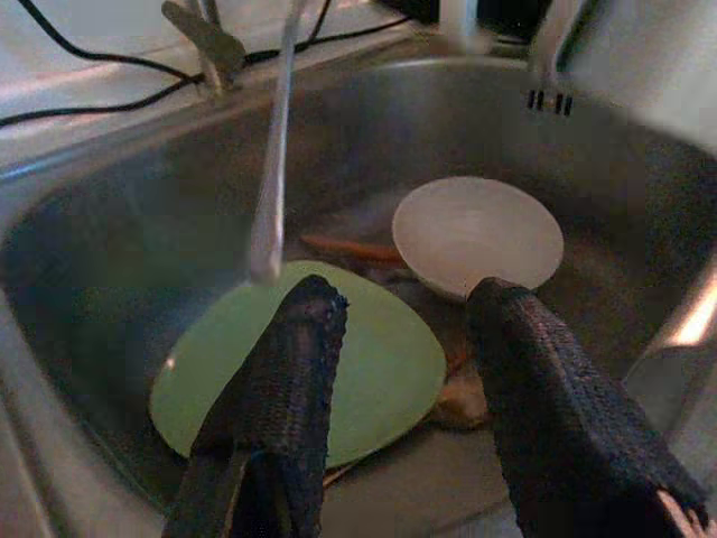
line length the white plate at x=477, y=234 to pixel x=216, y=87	29 centimetres
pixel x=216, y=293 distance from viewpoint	44 centimetres
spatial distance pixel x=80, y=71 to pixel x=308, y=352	42 centimetres
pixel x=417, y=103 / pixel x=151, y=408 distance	40 centimetres
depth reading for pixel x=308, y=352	7 centimetres
